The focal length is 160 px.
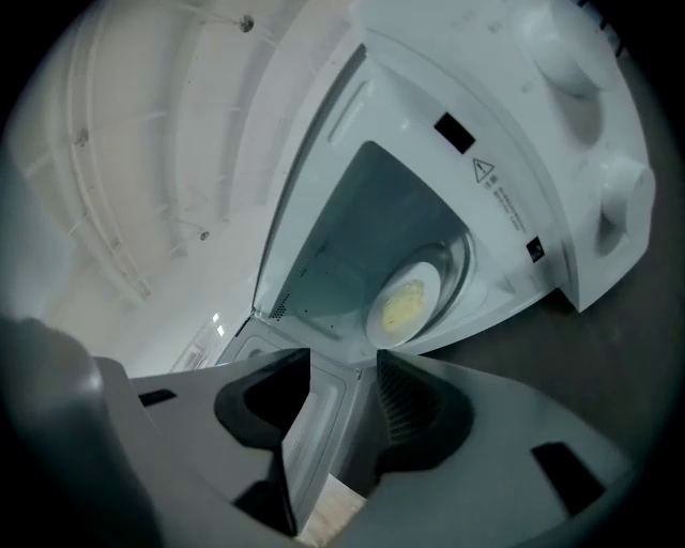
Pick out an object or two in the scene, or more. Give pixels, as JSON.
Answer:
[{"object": "glass turntable", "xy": [460, 262]}]

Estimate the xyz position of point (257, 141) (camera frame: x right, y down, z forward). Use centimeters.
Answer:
(-196.7, -305.3, 289.8)

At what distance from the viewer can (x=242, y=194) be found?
12.177 feet

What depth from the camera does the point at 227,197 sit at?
3.296 m

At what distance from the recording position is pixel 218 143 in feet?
6.879

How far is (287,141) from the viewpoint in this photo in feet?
12.249

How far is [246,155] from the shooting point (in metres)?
2.949

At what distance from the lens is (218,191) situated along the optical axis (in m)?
2.921

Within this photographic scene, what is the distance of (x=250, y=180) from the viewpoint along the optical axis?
3.651 meters

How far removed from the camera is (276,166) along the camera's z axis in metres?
4.171
